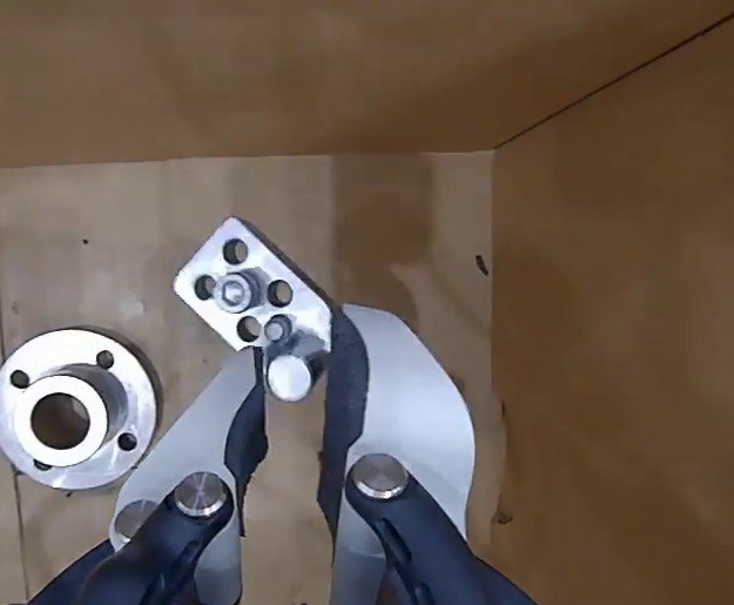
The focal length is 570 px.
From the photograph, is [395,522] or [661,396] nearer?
[395,522]

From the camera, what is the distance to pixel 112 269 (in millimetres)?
187

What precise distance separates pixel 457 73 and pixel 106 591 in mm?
121

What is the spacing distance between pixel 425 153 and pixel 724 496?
140 mm

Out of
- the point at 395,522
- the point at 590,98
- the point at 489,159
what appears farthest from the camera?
the point at 489,159

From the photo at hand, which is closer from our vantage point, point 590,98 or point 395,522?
point 395,522

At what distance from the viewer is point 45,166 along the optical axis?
0.182 metres

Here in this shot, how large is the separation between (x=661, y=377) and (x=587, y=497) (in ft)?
0.155

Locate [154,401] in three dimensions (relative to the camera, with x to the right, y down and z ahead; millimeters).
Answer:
(-74, 33, 185)

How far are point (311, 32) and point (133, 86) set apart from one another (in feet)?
0.152

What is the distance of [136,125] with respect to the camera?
0.150 m

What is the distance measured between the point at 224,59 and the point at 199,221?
8.6 centimetres

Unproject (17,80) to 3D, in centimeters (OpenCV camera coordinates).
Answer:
(-7.5, -4.7, 11.4)

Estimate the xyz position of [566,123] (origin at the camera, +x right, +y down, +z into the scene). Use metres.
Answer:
(0.053, -0.049, 0.160)

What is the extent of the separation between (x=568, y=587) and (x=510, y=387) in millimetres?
66

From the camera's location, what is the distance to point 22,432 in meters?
0.166

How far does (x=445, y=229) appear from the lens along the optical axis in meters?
0.208

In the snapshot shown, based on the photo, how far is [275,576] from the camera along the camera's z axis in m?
0.205

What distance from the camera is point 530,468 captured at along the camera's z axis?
188 mm

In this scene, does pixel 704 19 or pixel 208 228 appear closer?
pixel 704 19

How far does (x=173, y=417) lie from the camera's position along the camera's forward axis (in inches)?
7.62

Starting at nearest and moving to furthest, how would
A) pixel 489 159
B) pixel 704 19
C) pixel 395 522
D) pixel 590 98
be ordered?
pixel 395 522 → pixel 704 19 → pixel 590 98 → pixel 489 159

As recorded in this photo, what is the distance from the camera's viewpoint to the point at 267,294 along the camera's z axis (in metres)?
0.149
